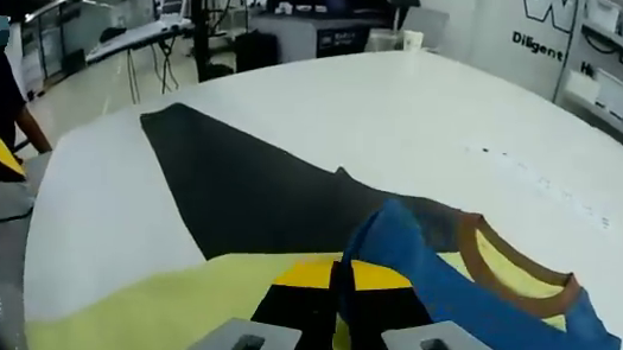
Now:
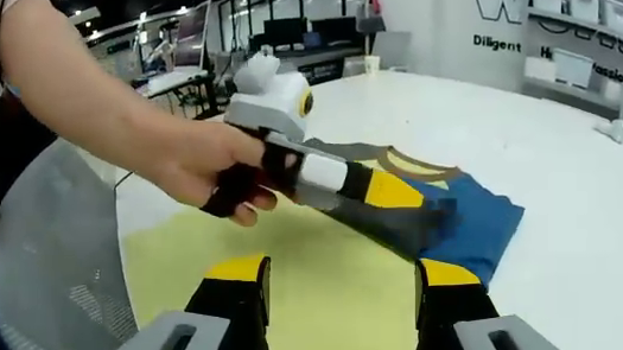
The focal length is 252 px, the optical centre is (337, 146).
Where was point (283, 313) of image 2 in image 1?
out of view
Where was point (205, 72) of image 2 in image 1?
[188, 23]
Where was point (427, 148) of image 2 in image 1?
[529, 221]
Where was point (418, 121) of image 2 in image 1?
[498, 150]
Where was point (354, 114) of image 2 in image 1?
[401, 117]
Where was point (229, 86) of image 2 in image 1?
[238, 42]
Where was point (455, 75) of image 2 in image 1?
[486, 69]
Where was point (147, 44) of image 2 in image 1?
out of view
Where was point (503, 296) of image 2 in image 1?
out of view
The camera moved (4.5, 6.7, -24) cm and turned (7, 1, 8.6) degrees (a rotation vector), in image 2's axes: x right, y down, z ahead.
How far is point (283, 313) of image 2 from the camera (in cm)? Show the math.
In image 1: out of view, so can't triangulate
Depth by eye ~ 17.7 cm
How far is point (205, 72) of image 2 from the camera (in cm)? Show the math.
In image 1: (188, 23)
Lens distortion: too large to triangulate
Depth by eye ~ 70.5 cm
